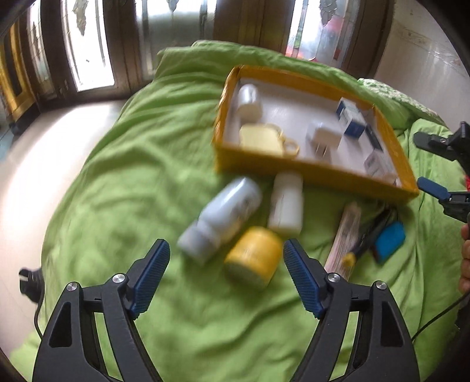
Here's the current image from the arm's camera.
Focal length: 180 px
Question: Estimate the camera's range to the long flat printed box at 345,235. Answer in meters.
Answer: 0.158 meters

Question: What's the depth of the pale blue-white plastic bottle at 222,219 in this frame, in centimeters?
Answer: 13.9 centimeters

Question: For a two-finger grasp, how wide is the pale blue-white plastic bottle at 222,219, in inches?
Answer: 1.3 inches

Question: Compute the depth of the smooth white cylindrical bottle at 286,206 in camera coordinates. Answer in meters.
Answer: 0.155 meters

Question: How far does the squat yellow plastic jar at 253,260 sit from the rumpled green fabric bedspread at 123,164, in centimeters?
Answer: 16.3 centimeters

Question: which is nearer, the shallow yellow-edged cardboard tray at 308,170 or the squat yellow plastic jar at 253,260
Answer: The squat yellow plastic jar

